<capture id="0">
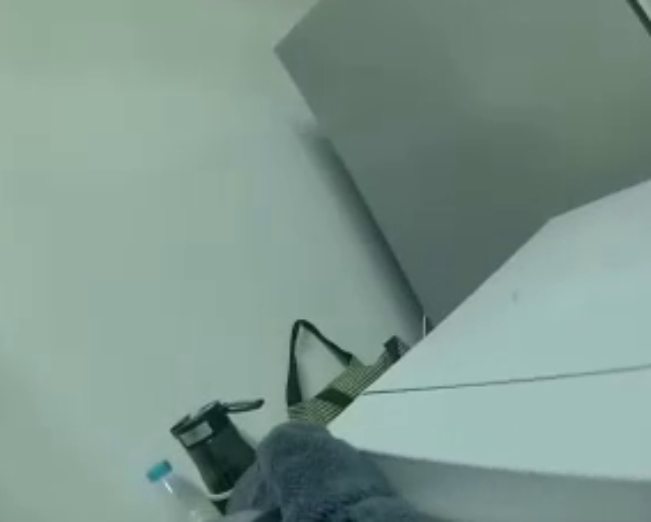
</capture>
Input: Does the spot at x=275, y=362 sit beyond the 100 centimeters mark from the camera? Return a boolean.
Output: False
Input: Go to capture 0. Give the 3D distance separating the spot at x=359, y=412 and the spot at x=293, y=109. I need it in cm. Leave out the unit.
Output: 79.3
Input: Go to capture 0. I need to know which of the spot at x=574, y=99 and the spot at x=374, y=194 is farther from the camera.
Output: spot at x=374, y=194
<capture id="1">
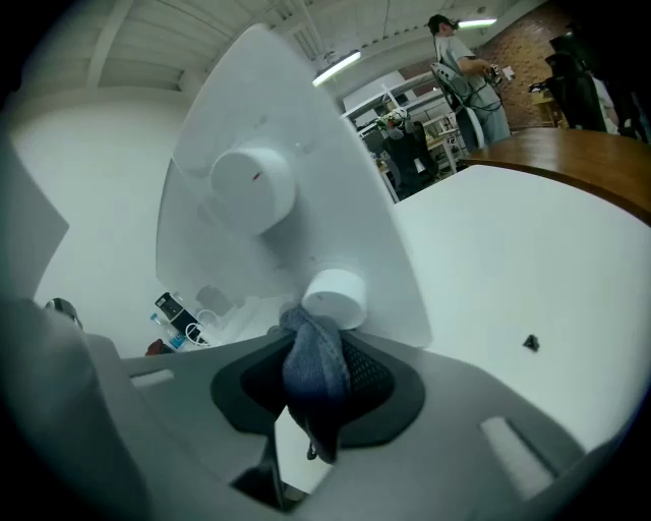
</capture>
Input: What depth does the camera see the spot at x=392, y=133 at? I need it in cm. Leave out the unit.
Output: 118.5
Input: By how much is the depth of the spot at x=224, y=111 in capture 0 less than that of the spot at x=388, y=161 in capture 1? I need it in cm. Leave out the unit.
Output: 82.7
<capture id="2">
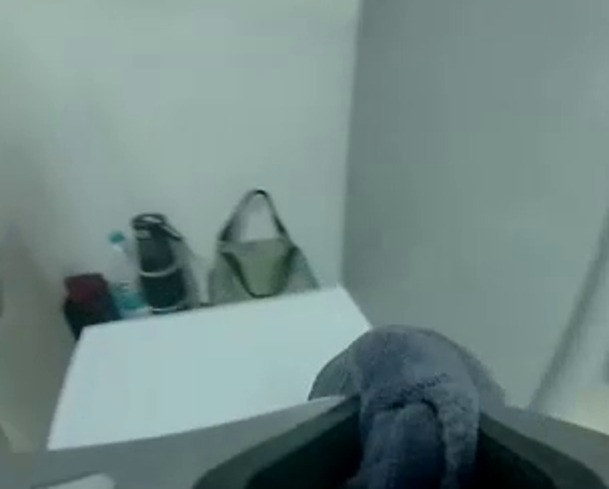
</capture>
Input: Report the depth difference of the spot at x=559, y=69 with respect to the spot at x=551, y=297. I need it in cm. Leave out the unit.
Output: -6.1
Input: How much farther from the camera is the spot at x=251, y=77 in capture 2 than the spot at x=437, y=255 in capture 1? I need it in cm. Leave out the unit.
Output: 40.1
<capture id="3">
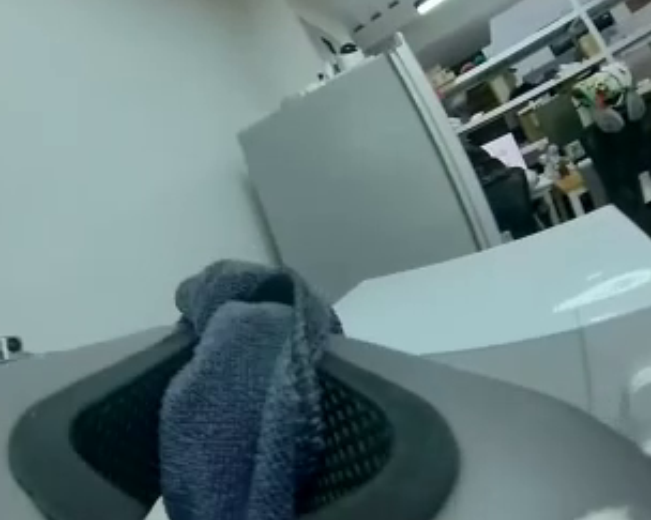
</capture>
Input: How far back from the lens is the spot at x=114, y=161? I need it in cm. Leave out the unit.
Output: 67.5
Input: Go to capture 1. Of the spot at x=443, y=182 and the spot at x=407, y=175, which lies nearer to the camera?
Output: spot at x=443, y=182
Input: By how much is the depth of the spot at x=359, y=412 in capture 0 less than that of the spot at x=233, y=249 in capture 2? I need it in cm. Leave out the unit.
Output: 58.0
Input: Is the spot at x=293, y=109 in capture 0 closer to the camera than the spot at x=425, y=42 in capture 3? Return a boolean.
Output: True
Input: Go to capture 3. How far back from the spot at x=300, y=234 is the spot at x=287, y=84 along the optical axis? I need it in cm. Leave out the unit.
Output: 47.5
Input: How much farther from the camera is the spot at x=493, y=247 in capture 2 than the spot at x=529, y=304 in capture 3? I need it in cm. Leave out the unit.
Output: 6.6
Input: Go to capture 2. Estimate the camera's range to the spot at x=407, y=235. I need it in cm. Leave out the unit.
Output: 52.8
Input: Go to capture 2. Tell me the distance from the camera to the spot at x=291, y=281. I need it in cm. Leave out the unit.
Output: 66.1
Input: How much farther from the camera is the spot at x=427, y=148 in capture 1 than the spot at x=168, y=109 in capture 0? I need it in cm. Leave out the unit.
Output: 66.1
